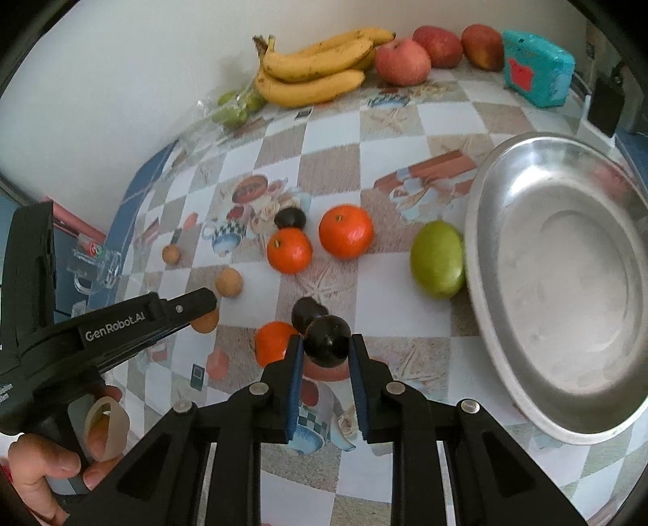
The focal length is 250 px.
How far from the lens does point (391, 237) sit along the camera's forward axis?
0.183 metres

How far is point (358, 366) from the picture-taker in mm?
95

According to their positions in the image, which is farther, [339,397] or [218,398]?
[218,398]

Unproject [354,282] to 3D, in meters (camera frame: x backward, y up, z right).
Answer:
(-0.183, -0.003, 0.023)

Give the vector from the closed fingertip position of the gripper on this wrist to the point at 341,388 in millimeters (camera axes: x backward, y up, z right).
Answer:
(-30, -39, 12)

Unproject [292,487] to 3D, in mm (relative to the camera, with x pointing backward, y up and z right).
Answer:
(-143, -164, -24)

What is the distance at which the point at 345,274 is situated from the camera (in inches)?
7.41

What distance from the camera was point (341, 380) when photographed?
161 mm

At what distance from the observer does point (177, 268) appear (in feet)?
0.921

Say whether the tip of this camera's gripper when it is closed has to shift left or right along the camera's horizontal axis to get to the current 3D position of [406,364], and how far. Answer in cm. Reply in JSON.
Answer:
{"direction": "right", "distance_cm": 5.4}

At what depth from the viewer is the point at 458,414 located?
0.210 ft

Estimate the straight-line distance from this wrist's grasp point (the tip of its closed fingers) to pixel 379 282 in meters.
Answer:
0.070

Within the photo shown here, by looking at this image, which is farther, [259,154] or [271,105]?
[271,105]

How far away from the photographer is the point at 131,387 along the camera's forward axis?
25.7 cm

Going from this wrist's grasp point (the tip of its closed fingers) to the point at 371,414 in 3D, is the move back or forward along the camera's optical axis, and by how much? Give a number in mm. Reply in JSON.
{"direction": "back", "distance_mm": 59}

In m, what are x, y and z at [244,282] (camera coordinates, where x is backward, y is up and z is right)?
(-0.225, -0.004, -0.074)

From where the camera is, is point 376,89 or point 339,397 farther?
point 376,89

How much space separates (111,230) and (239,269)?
1.937 feet

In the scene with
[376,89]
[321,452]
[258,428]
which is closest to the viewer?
[258,428]

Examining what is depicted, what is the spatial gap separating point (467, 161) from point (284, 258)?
0.179 meters

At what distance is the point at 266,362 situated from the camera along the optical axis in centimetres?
15.7

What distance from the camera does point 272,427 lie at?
0.214 ft

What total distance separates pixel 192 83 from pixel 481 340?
63.7 cm

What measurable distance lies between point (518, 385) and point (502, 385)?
0.034m

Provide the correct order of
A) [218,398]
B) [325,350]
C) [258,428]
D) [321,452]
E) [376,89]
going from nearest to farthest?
[258,428], [325,350], [321,452], [218,398], [376,89]

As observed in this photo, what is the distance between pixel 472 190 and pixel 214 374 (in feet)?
0.843

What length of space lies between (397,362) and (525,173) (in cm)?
18.3
